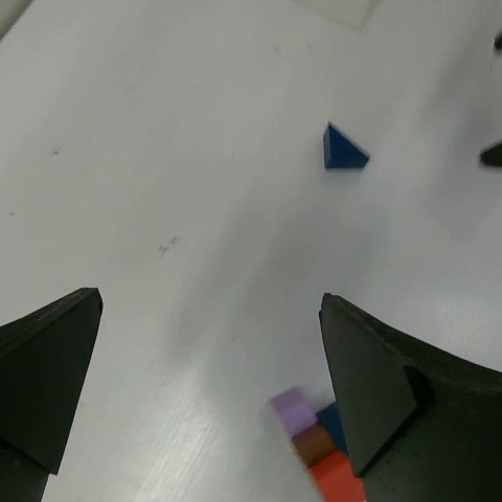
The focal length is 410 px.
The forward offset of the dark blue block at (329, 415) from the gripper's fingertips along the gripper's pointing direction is 1.4 inches.
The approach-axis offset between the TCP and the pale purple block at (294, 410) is 1.6 inches.
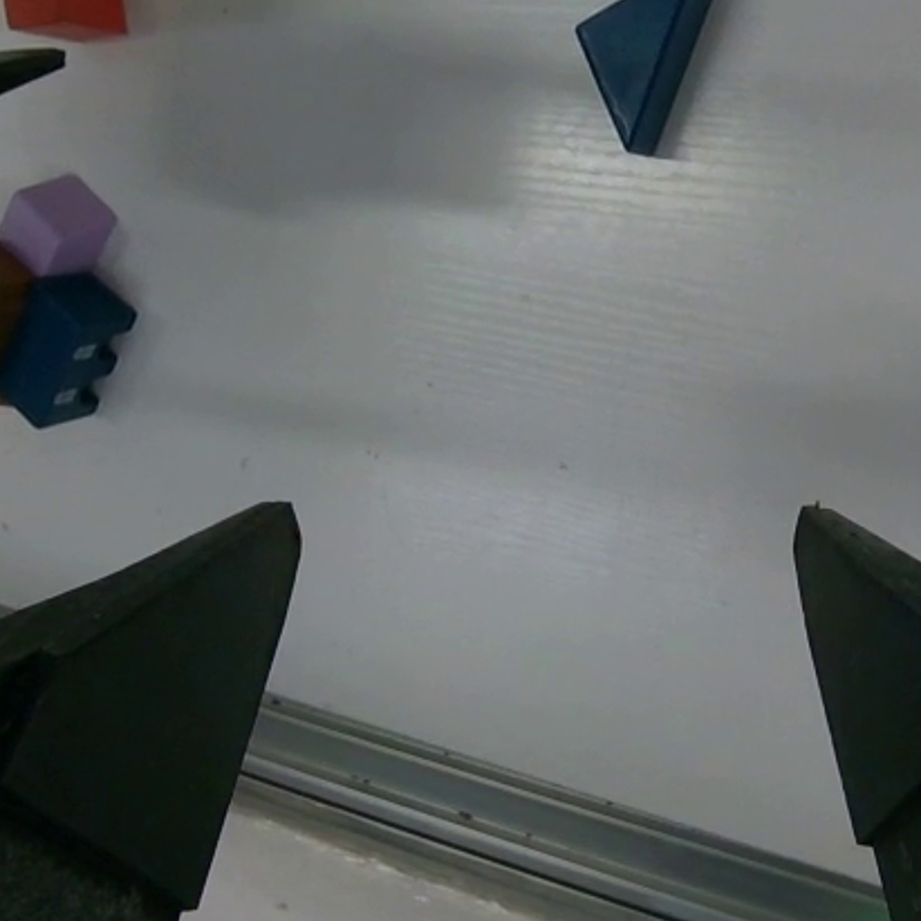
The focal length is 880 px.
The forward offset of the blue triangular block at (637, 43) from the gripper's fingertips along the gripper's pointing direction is 6.5 inches.
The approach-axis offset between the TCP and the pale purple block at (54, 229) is 7.9 inches.
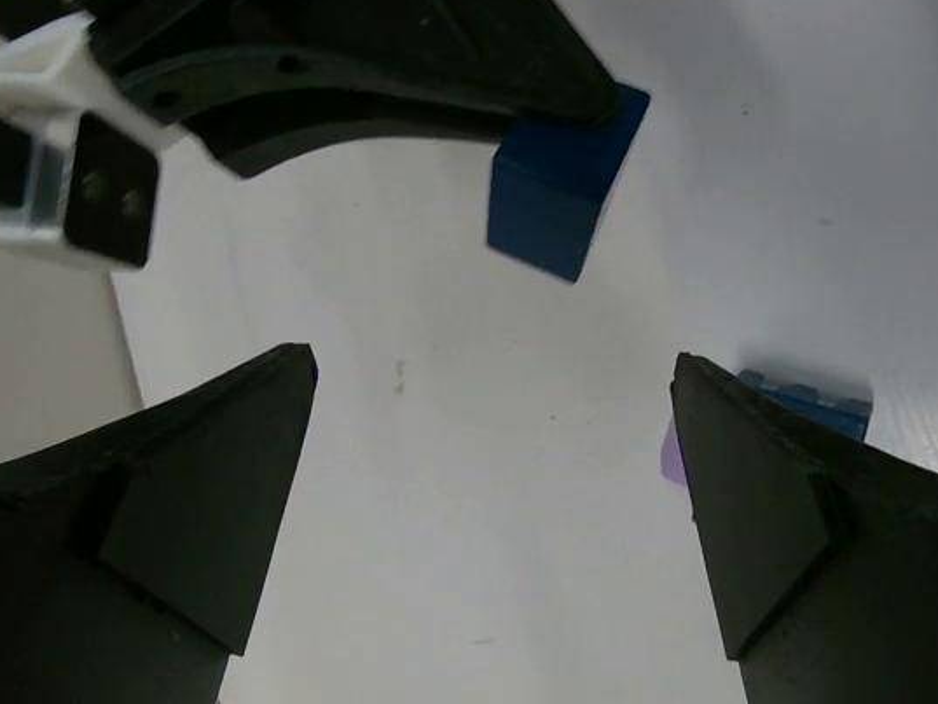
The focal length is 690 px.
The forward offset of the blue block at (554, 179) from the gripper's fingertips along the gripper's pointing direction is 1.8 inches.
